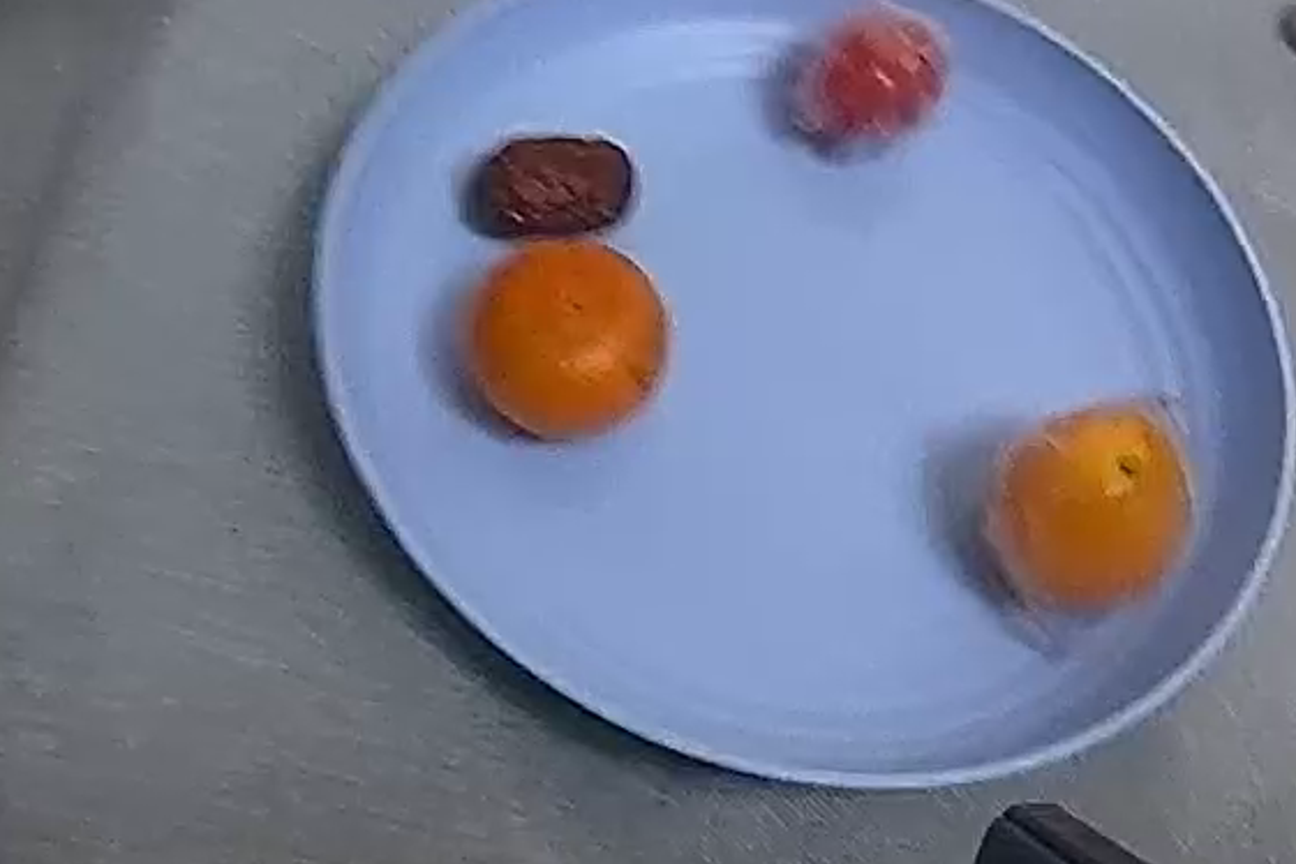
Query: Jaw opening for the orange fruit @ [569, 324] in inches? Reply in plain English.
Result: Edge to edge, the orange fruit @ [569, 324] spans 1.5in.
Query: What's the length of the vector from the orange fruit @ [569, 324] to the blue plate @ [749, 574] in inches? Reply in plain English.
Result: The vector from the orange fruit @ [569, 324] to the blue plate @ [749, 574] has a length of 2.3in.
